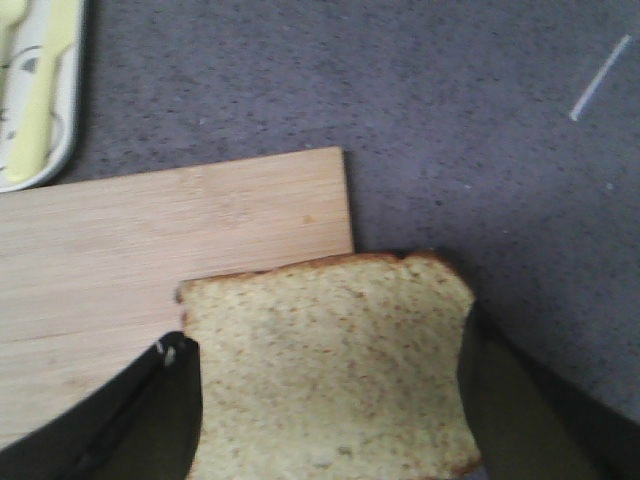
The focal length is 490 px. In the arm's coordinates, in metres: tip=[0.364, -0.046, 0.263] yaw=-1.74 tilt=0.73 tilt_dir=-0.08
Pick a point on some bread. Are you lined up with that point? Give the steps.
Bread: at (325, 365)
Spot straight below the gripper: (349, 390)
Gap right in the picture ~ -0.011 m
Gap up in the picture ~ 0.011 m
Picture right, in the arm's axes = (cos(yaw), sin(yaw)) = (cos(-1.74), sin(-1.74)) = (-0.168, -0.986)
Picture up, in the arm's axes = (-sin(yaw), cos(yaw)) = (0.986, -0.168)
Move = gap right * picture right + gap up * picture up = -0.011 * (-0.168, -0.986) + 0.011 * (0.986, -0.168) = (0.013, 0.009) m
Goal = tip + move = (0.364, -0.046) + (0.013, 0.009) = (0.377, -0.037) m
Length of the move = sqrt(0.013**2 + 0.009**2) = 0.016 m
Lined up (within 0.02 m)? 0.016 < 0.02, so yes
